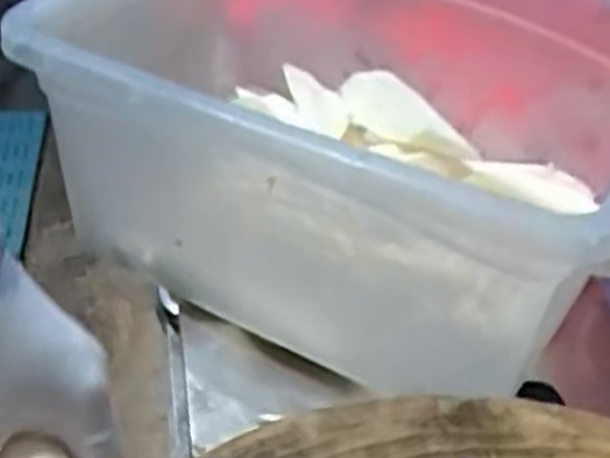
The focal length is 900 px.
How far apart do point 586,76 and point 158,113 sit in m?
0.280

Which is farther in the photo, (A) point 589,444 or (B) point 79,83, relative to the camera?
(B) point 79,83

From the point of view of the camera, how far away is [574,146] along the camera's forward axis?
2.115ft

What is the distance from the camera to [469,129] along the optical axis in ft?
2.252

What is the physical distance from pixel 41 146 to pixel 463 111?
63.50 inches

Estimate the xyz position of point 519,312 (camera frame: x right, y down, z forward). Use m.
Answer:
(0.104, 0.043, 0.465)

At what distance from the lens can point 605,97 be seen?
60.9 cm

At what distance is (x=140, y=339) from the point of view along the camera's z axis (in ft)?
5.221

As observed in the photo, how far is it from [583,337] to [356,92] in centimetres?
23.0

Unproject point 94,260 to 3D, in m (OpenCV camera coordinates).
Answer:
(-0.440, 0.064, 1.855)

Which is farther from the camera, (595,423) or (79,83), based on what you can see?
(79,83)

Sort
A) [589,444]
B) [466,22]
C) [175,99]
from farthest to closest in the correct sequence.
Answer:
[466,22] > [175,99] > [589,444]

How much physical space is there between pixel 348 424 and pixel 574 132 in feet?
0.982

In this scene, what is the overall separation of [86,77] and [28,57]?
42mm

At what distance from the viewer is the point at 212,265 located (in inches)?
22.44

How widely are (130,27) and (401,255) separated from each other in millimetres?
302

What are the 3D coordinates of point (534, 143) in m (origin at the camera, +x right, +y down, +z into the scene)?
(0.155, -0.056, 0.666)

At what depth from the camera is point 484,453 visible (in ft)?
1.396

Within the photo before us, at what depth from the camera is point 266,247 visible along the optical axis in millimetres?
533

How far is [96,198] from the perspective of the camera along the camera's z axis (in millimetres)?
584

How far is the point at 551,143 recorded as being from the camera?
65.8 cm

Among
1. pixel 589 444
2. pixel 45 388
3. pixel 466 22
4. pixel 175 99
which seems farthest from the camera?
pixel 466 22

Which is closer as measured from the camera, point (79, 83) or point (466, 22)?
point (79, 83)
